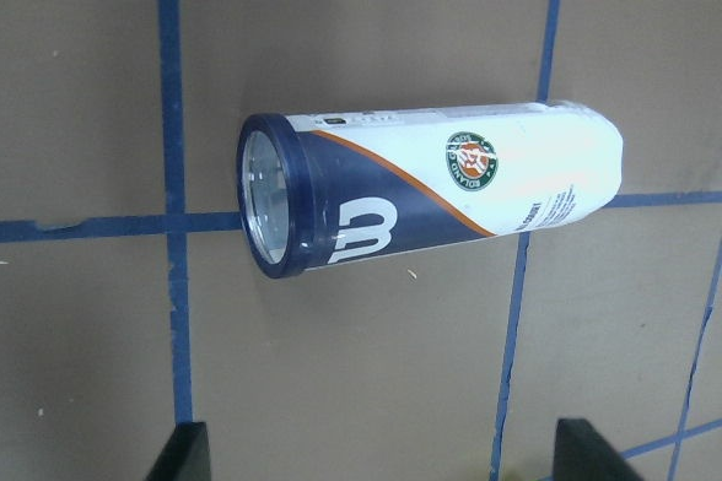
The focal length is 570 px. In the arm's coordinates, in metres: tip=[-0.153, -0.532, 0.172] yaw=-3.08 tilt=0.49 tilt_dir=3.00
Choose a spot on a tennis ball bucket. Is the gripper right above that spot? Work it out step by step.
Tennis ball bucket: pixel (338, 187)
Going straight down, the gripper lands at: (214, 278)
Offset right in the picture ~ 0.039 m
Offset up in the picture ~ 0.054 m
Picture right, in the arm's axes = (cos(yaw), sin(yaw)) = (cos(-3.08), sin(-3.08)) = (-0.998, -0.062)
Picture up, in the arm's axes = (-sin(yaw), cos(yaw)) = (0.062, -0.998)
Move = offset right * picture right + offset up * picture up = 0.039 * (-0.998, -0.062) + 0.054 * (0.062, -0.998) = (-0.036, -0.056) m
Goal = tip + move = (-0.153, -0.532) + (-0.036, -0.056) = (-0.189, -0.588) m
Length of the move = sqrt((-0.036)**2 + (-0.056)**2) = 0.067 m
Lined up (within 0.02 m)? 0.067 >= 0.02, so no
